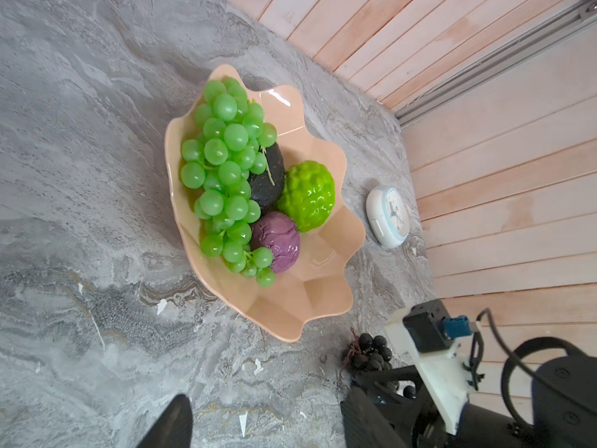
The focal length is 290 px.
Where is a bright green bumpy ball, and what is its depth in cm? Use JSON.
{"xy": [306, 202], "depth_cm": 30.0}
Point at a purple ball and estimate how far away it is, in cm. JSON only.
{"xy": [274, 229], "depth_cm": 28.1}
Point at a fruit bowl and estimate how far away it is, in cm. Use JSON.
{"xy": [308, 293], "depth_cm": 31.9}
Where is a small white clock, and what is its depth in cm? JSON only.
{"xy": [386, 207], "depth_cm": 49.1}
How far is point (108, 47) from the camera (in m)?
0.267
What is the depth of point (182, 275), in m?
0.268
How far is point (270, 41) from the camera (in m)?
0.434
